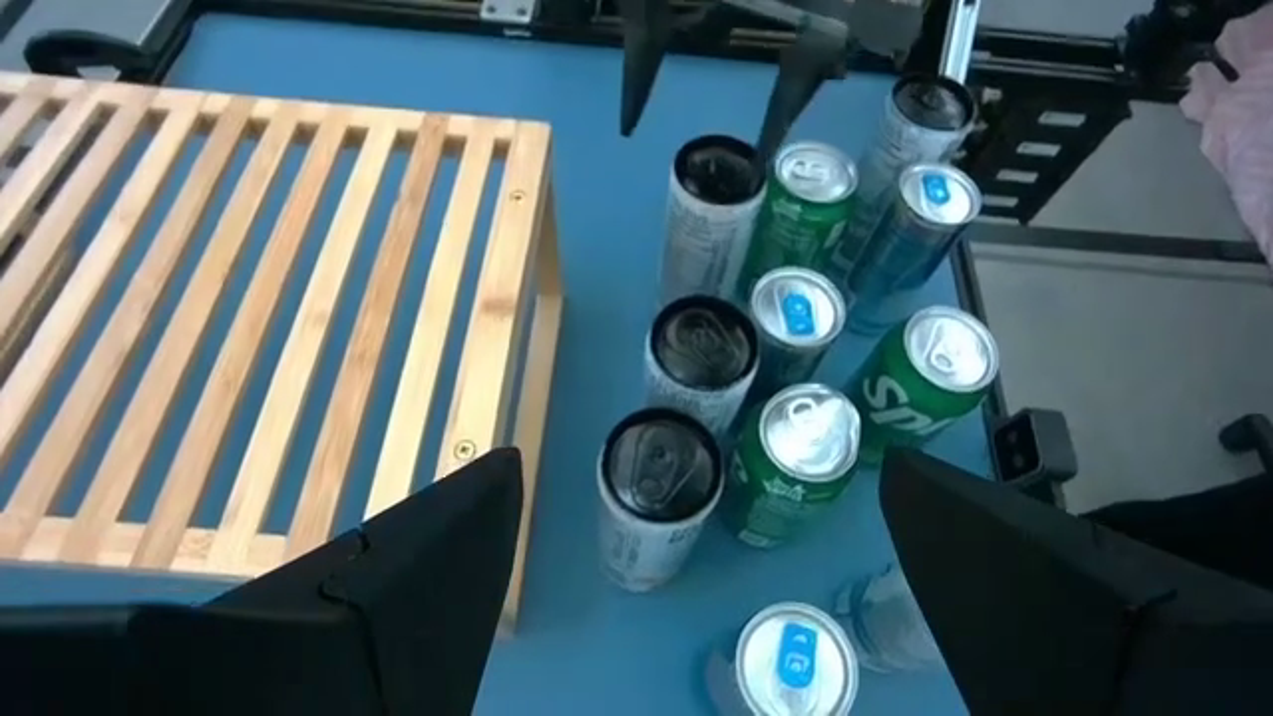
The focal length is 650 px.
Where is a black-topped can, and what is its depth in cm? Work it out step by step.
Position in the image: (701, 341)
Edges: (649, 335), (751, 382)
Span in pixels = √((751 - 649)² + (382 - 335)²) = 112 px
Actual span ≈ 5.5 cm
Depth = focal length · actual span / span in pixels = 650 · 5.5 / 112 = 31.9 cm
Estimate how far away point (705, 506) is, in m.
0.285
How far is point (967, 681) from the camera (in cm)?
8.4
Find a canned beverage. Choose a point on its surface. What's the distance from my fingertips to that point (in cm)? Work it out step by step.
Where the fingertips would meet: at (702, 477), depth ≈ 11.0 cm
Canned beverage: at (921, 380), depth ≈ 36.1 cm
Ahead = object depth - fingertip depth = 36.1 - 11.0 = 25.1 cm
Right of the fingertips ≈ 14.7 cm
Down from the fingertips ≈ -1.0 cm
Straight-line distance = √(ahead² + right² + down²) = √(25.1² + 14.7² + (-1.0)²) = 29.1 cm
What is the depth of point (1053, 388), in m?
1.513
